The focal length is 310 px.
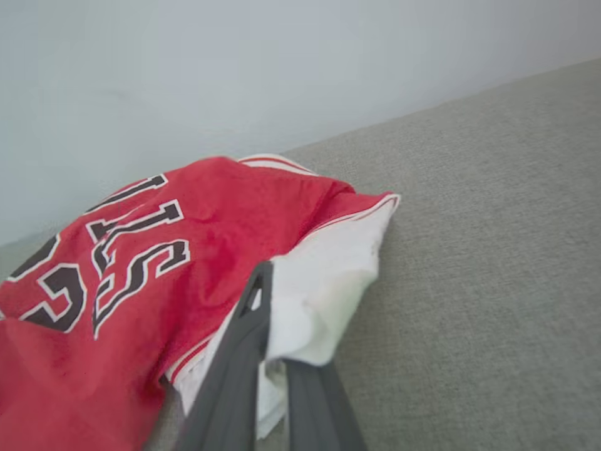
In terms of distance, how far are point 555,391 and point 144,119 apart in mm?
539

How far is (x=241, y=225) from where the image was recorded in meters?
0.184

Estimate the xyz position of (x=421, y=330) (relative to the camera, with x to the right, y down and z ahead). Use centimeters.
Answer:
(6.0, 5.3, 15.4)

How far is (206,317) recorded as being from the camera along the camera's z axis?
0.528 feet

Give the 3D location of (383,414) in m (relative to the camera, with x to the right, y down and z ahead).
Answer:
(0.037, 0.085, 0.134)

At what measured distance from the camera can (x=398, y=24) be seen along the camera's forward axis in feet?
1.315

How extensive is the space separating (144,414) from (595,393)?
0.643 feet

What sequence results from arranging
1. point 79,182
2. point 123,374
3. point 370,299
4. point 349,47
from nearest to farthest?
point 123,374
point 370,299
point 349,47
point 79,182

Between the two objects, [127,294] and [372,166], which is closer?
[127,294]

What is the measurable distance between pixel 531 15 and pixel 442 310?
433 mm

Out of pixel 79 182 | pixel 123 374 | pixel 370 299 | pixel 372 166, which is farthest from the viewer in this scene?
pixel 79 182

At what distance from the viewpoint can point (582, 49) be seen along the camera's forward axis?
1.386 ft

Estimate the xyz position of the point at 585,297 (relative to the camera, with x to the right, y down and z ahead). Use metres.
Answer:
(0.131, 0.033, 0.144)

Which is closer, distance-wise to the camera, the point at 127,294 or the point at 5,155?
the point at 127,294

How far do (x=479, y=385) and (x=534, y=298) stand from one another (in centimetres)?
5.1

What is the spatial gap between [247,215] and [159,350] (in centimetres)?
8.8

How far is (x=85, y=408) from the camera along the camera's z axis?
0.420 ft

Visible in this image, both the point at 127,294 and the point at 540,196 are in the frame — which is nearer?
the point at 127,294

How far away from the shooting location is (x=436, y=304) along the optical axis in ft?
0.528

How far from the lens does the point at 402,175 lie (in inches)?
9.38

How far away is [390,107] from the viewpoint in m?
0.470

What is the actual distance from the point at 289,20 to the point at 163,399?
424 millimetres

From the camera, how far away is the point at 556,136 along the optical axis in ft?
0.727
